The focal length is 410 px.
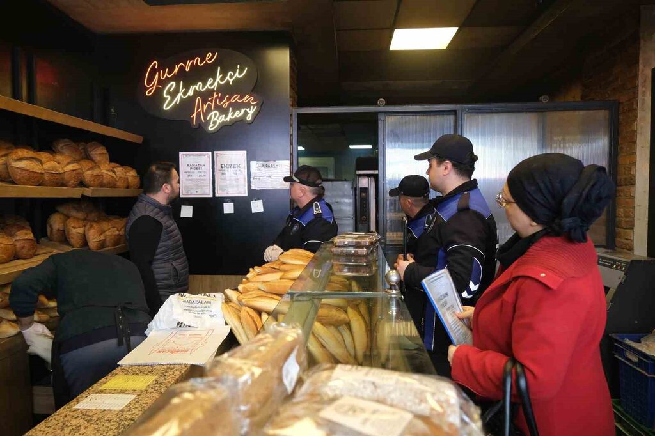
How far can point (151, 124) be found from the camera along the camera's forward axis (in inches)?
158

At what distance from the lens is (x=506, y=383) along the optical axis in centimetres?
105

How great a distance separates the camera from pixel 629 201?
3.55 m

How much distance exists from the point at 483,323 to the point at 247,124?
3.18 meters

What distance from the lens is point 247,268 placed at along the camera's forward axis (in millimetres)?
4055

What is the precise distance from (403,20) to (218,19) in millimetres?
1799

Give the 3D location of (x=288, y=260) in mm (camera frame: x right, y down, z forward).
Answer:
(-205, 221, 2111)

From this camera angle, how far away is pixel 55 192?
8.93 ft

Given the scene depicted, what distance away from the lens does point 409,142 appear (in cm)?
401

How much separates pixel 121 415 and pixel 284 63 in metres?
3.44

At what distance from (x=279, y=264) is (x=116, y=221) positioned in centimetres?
208

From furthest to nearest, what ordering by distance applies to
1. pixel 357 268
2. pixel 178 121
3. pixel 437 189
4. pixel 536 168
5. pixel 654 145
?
pixel 178 121
pixel 654 145
pixel 437 189
pixel 357 268
pixel 536 168

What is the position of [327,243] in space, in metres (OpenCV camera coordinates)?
(0.00, 0.16, 2.54)

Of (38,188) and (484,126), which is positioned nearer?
(38,188)

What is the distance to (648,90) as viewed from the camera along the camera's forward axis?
11.0 ft

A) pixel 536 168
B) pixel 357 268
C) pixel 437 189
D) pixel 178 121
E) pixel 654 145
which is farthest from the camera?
pixel 178 121

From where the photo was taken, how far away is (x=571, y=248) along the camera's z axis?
1.17m

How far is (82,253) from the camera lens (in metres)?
2.09

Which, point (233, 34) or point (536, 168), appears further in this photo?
point (233, 34)

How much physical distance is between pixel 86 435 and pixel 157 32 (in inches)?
153

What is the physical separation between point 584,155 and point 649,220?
81 cm

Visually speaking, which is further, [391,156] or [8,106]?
[391,156]

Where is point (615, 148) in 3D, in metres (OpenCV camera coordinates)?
(2.66, -0.64, 3.75)
